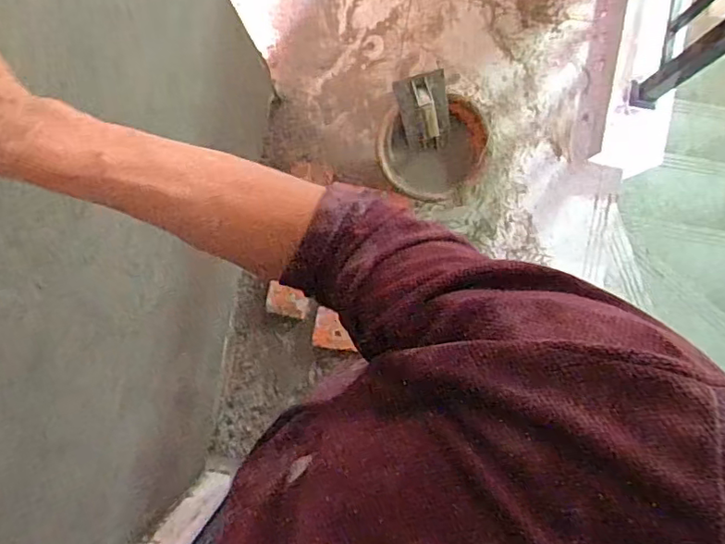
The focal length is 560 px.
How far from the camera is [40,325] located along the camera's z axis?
59.9 cm

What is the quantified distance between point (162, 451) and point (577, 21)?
130.0 cm

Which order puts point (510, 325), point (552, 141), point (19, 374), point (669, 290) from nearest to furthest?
point (510, 325) → point (19, 374) → point (552, 141) → point (669, 290)

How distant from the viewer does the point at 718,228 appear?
1837 mm

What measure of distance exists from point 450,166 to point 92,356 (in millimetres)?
854

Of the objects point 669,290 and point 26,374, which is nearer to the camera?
point 26,374

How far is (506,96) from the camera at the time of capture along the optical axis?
1355 mm

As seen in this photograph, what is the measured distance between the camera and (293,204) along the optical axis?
0.387 meters

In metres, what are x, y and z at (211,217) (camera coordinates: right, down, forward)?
(-0.101, -0.036, 0.375)

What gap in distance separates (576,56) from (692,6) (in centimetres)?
28.1

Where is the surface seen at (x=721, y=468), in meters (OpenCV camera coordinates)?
(0.121, 0.066, 0.190)

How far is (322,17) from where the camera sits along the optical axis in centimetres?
139.9

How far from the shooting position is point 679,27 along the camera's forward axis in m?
1.123

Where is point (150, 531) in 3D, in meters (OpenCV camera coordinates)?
(-0.369, 0.452, 0.982)

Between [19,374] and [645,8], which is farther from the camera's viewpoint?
[645,8]

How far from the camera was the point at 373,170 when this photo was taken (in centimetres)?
138.6

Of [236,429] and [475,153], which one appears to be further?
[236,429]

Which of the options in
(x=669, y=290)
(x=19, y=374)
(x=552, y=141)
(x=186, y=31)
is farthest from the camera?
(x=669, y=290)

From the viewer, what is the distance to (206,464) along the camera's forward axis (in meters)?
1.299

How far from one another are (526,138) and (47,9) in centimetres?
109.2

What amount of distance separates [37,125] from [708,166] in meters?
2.561

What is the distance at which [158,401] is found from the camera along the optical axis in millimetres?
975

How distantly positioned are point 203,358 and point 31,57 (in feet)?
2.607
